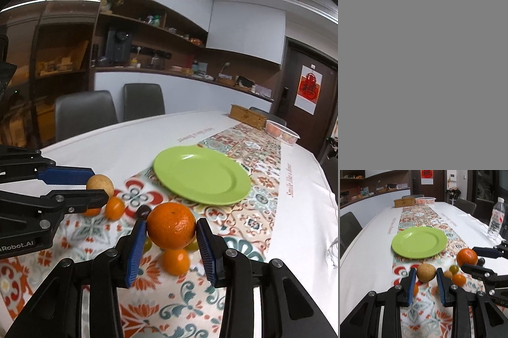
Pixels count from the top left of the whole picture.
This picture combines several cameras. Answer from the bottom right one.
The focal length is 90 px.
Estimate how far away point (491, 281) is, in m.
0.084
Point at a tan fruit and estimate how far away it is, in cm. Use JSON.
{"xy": [426, 272], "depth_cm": 13.2}
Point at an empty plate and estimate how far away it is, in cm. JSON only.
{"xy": [403, 248], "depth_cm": 32.1}
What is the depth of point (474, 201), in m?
1.655
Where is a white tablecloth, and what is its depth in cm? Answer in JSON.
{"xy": [365, 259], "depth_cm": 29.3}
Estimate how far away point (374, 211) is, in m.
1.693
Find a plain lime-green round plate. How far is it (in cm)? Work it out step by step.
Pixel: (419, 242)
Endpoints: (391, 242), (447, 242)
Size in pixels = 447 - 391 = 56 px
True size ≈ 21.3 cm
Distance = focal length × true size / size in pixels = 90 × 21.3 / 56 = 34.2 cm
